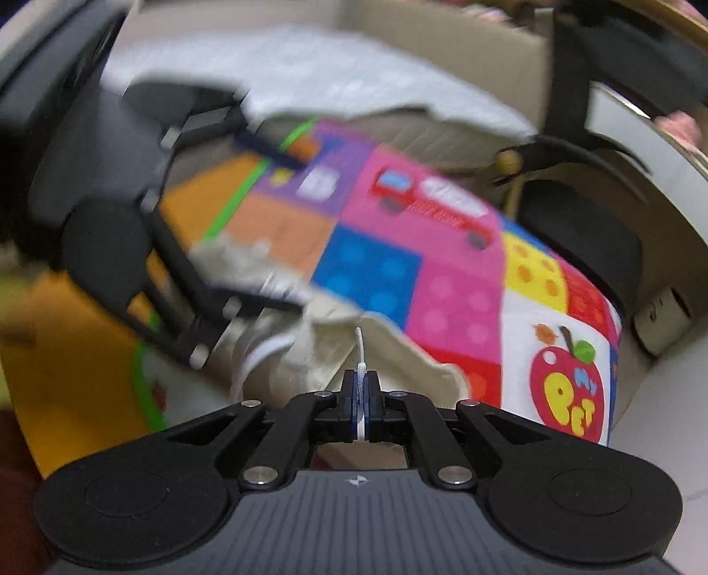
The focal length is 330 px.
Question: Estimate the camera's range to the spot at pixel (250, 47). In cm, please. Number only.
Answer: 102

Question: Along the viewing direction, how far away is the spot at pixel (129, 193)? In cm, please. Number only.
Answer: 11

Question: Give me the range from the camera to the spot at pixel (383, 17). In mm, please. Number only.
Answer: 1339

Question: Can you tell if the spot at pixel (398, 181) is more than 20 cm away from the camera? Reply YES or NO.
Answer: YES.

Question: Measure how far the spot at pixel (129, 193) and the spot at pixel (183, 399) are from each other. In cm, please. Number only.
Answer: 16

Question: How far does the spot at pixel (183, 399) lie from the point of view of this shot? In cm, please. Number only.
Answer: 21

